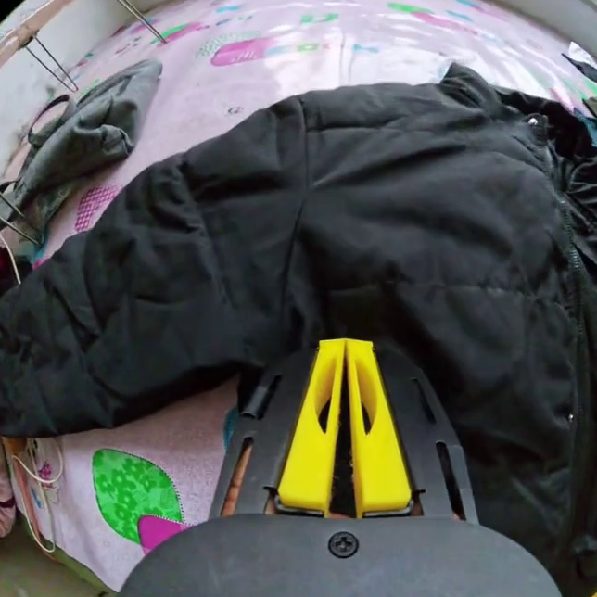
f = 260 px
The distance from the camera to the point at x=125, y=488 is 9 inches.
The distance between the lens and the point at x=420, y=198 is 8 inches.
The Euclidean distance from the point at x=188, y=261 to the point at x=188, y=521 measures 11 inches.
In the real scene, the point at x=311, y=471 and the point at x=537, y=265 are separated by 11 inches, point to point.
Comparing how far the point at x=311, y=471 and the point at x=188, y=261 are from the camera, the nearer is the point at x=311, y=471.
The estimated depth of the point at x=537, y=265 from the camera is 7 inches.
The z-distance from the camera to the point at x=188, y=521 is 8 inches.
